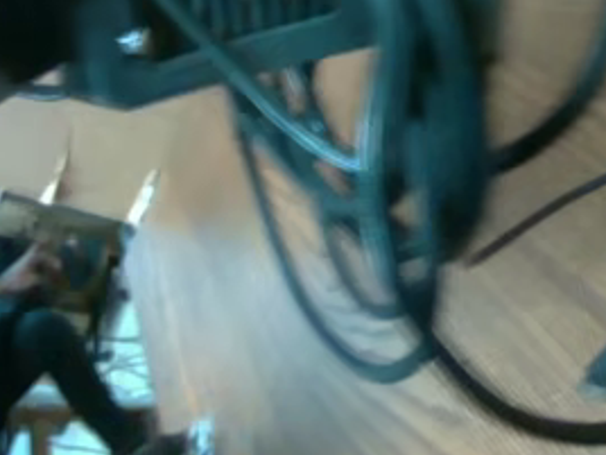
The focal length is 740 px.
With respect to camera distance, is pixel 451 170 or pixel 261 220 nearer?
pixel 451 170

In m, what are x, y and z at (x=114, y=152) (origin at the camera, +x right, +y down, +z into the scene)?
(-0.220, -0.090, 0.926)

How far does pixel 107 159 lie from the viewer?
0.930 m

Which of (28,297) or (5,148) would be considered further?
(28,297)

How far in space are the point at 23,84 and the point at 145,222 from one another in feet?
2.504

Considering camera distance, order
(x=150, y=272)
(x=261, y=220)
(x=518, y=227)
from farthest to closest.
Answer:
(x=150, y=272)
(x=261, y=220)
(x=518, y=227)

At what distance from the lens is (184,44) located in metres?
0.182

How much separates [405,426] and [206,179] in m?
0.449

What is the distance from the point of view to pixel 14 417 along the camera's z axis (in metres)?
1.972

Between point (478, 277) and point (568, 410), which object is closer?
point (568, 410)

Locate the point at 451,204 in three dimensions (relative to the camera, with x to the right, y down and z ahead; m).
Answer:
(0.026, -0.004, 0.126)

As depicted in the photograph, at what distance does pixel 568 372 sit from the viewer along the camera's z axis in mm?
297

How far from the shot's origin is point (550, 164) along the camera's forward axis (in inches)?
13.27

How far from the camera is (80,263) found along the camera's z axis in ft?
7.555

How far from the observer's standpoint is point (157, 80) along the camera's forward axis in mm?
184

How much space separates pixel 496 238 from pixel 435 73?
0.251m

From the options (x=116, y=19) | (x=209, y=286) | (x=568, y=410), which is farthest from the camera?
(x=209, y=286)

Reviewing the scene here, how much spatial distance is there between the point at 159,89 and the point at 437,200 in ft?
0.286

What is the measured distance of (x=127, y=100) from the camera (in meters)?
0.187

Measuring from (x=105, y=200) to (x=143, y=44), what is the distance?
0.802 metres

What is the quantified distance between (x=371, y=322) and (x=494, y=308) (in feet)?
0.352

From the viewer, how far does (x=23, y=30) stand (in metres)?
0.177

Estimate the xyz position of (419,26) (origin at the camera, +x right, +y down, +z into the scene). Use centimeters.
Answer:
(2.0, -3.4, 12.0)
